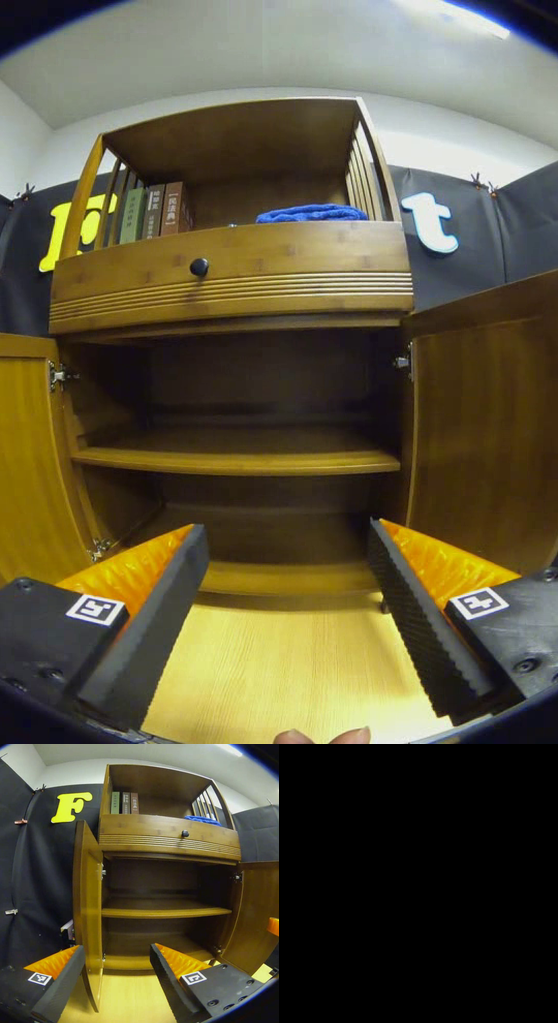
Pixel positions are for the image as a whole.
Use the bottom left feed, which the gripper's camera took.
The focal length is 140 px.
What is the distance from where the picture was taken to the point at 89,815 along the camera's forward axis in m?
0.792

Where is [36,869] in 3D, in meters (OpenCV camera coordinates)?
(-0.691, -0.109, 0.733)

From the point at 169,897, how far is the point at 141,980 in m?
0.529

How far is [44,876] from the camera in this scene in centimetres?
75.2

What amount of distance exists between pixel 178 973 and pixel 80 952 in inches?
3.87

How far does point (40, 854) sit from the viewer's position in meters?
0.731

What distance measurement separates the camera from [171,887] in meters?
0.791

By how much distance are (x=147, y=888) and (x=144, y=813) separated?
549 millimetres

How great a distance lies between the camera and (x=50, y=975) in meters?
0.061

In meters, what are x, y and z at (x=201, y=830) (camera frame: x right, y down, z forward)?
(0.234, -0.216, 0.431)

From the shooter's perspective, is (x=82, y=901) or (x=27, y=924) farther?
(x=27, y=924)

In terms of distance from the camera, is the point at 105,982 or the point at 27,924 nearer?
the point at 105,982

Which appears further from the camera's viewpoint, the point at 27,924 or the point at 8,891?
the point at 27,924

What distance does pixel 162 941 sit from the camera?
28.96 inches

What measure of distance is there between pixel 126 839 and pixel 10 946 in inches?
43.25

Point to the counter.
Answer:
[126, 999]

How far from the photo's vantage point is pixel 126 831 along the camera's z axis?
1.347 ft

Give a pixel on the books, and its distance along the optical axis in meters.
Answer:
(126, 804), 0.609 meters

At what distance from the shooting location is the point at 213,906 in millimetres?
570
